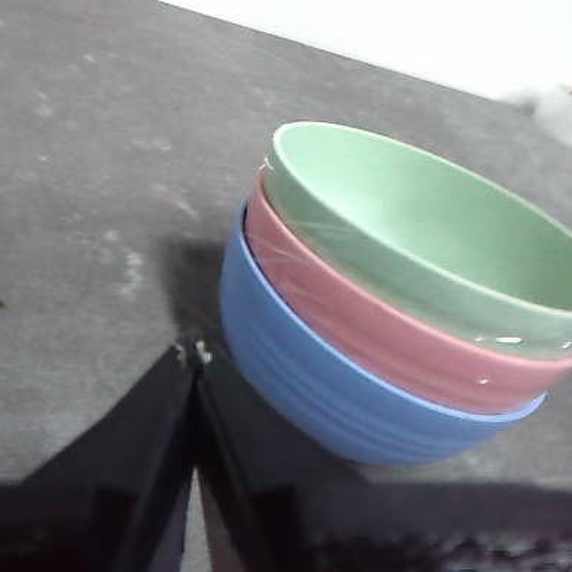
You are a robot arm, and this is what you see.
Q1. which is closer to the gripper fingertips, the round muted pinkish-red bowl @ (451, 371) or the green bowl @ (422, 230)?
A1. The round muted pinkish-red bowl

Q2. Reply with right or left: which side of the round muted pinkish-red bowl @ (451, 371) is the blue bowl @ (358, 415) on in the image?
A2. Left

Q3. If the blue bowl @ (358, 415) were slid to the green bowl @ (422, 230), which way would it move in the image, down or up?
A3. Up

